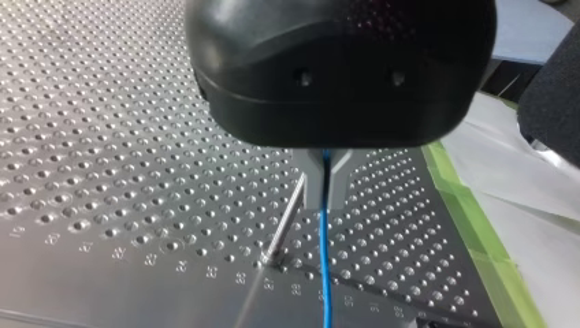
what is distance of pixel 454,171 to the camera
About 0.529 metres from the camera.

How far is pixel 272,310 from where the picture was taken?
Depth: 0.271 metres.

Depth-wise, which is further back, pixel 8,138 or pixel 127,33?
Pixel 127,33, it's more distant.

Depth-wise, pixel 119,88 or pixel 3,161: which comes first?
Should be pixel 3,161.

